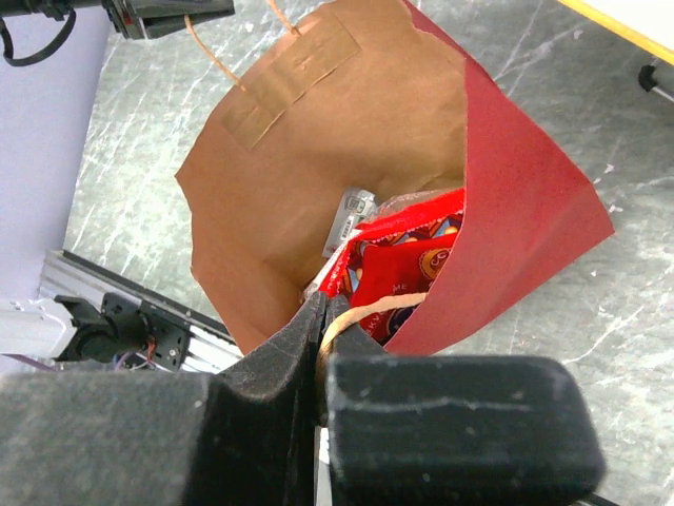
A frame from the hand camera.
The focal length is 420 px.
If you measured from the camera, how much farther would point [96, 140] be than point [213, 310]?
13.1 cm, approximately.

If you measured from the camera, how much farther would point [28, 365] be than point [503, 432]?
73.8 cm, approximately.

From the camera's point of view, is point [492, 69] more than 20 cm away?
yes

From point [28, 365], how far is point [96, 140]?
I get 44.5 cm.

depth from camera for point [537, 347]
Roughly 43.5 cm.

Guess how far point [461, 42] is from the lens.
Looks like 48.1 cm.

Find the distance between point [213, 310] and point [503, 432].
Roughly 62.0 cm in a straight line.

